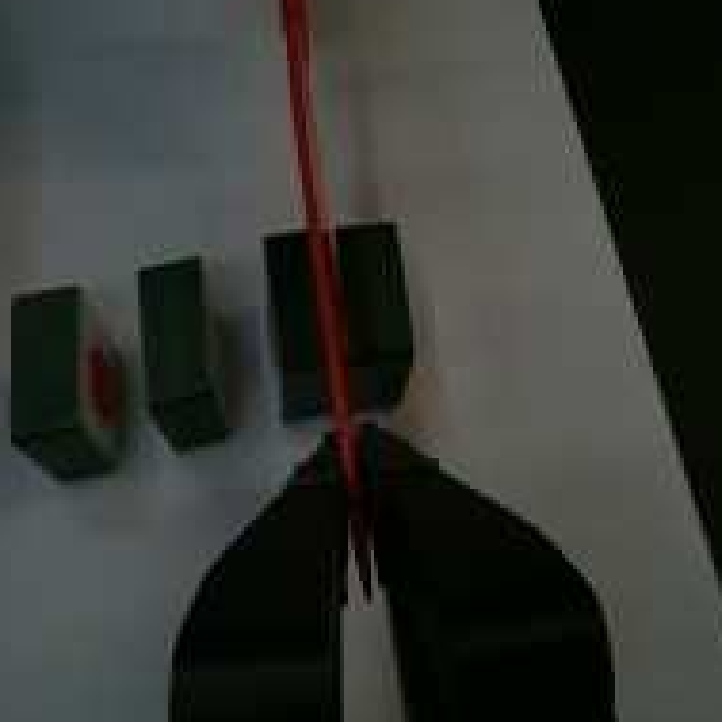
the depth at the thick block at (x=380, y=311)?
Options: 0.17 m | 0.04 m | 0.08 m | 0.02 m
0.17 m
Quick one: depth of the spot at pixel (x=273, y=674)?
Options: 0.12 m | 0.07 m
0.07 m
How far is the spot at pixel (x=471, y=483) from me, looking through this camera?
Options: 0.27 m | 0.38 m | 0.13 m | 0.19 m
0.19 m
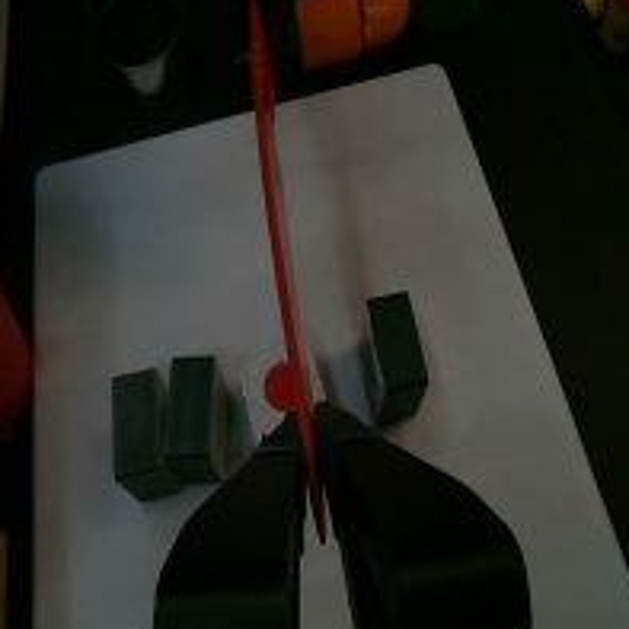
the depth at the spot at pixel (x=624, y=304)?
Options: 0.08 m | 0.13 m | 0.24 m
0.24 m
Quick one: depth of the orange toy at (x=356, y=7)?
Options: 0.16 m | 0.31 m
0.31 m
How far is the white cutting board at (x=458, y=225) from me, looking through this camera?
Options: 0.76 m | 0.45 m | 0.26 m
0.26 m
